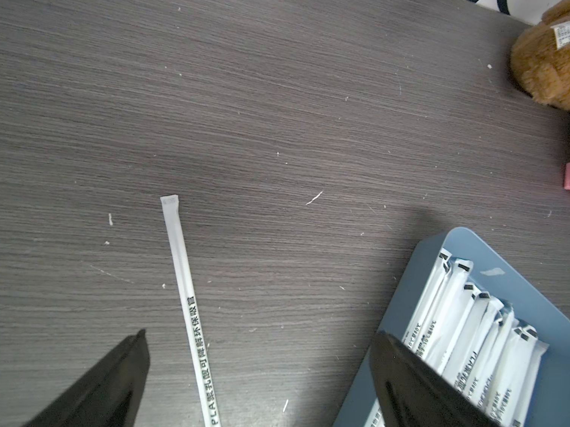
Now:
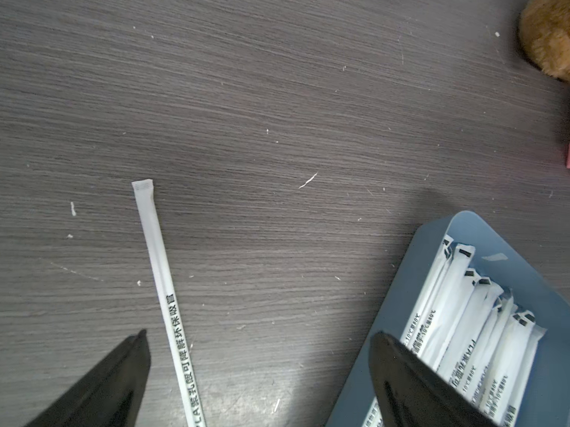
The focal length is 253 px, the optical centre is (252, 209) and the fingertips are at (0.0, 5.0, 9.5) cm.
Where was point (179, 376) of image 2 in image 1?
[197, 372]
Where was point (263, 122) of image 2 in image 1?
[274, 146]
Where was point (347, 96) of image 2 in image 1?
[350, 123]
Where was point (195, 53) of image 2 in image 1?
[216, 88]
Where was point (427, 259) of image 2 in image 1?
[425, 271]
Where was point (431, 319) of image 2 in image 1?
[432, 329]
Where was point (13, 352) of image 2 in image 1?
[56, 343]
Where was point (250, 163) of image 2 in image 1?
[263, 182]
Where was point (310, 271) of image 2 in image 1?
[316, 281]
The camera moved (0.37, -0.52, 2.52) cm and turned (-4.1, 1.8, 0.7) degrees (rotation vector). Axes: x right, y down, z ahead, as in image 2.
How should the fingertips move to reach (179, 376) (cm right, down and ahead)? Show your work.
Match in image 1: (197, 372)
Lens distortion: small
With the camera's turn undone = (197, 372) rotated by (4.1, -1.8, -0.7) degrees = (193, 349)
Shift in y = 349 − 376 = -27 px
Pixels from centre = 349 − 209 = 140 px
Depth = (focal length × move down − pixels from centre × move ahead) ÷ shift = (253 × (-0.52) − 140 × 2.52) ÷ (-27) = (-131.56 − 352.8) ÷ (-27) = -484.36 ÷ (-27) = 17.9 cm
Right of the camera ≈ -5.2 cm
Down from the camera ≈ 11.0 cm
From the fingertips = (right, down, depth) − fingertips = (-5.2, 11.0, 17.9) − (0.0, 5.0, 9.5) = (-5.2, 6.0, 8.4) cm
Would closing now pinch that exact spot? no
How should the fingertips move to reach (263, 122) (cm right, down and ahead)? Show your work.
Match in image 1: (274, 146)
Lens distortion: small
With the camera's turn undone = (274, 146) rotated by (4.1, -1.8, -0.7) degrees = (265, 126)
Shift in y = 126 − 122 = 4 px, too small to triangulate
Depth by eye ≈ 22.7 cm
Right of the camera ≈ 1.0 cm
Down from the camera ≈ -7.3 cm
From the fingertips = (right, down, depth) − fingertips = (1.0, -7.3, 22.7) − (0.0, 5.0, 9.5) = (1.0, -12.3, 13.2) cm
Would closing now pinch that exact spot? no
